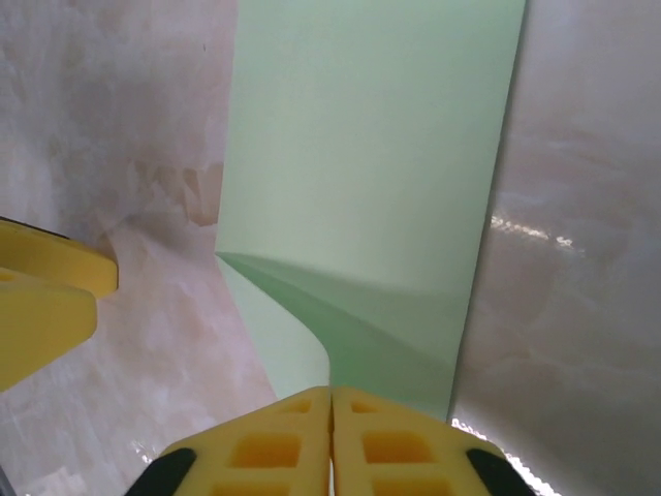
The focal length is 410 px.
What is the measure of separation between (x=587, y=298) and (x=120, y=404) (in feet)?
0.685

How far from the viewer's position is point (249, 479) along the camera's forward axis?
0.057 metres

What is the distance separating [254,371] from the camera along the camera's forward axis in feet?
0.478

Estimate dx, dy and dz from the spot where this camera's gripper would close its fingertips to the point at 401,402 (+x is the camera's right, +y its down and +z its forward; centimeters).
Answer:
(1.9, 0.6, 1.9)

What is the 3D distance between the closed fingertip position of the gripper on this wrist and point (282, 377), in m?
0.048

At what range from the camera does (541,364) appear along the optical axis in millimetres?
92

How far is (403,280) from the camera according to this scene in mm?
110

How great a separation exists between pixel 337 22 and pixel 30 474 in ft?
1.121

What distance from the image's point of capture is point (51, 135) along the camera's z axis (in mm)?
231

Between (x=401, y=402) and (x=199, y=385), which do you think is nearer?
(x=401, y=402)

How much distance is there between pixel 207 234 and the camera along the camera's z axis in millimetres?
156

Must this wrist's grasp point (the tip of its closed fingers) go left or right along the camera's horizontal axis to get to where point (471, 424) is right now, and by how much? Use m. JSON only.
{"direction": "right", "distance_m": 0.035}

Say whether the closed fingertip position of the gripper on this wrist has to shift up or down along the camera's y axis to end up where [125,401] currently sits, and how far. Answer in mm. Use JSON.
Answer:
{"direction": "down", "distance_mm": 38}

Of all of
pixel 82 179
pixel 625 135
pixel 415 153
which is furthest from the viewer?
pixel 82 179

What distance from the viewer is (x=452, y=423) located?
0.105m

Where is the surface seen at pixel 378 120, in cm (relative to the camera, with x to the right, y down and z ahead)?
(1.3, -3.7, 11.3)

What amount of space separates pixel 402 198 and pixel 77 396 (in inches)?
8.82

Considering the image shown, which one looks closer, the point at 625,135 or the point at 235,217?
the point at 625,135

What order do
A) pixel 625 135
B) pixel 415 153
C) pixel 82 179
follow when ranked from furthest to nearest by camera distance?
pixel 82 179
pixel 415 153
pixel 625 135

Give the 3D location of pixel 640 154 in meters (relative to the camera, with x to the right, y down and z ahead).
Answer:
(0.062, -0.020, 0.080)

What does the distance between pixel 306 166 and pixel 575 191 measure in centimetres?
7.4

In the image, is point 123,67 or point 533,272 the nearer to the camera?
point 533,272

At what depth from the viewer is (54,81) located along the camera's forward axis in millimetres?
225

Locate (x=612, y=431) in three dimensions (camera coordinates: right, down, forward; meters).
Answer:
(0.060, 0.038, 0.085)

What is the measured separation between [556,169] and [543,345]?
4.0cm

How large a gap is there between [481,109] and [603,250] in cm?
4.2

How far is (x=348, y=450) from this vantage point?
0.063 m
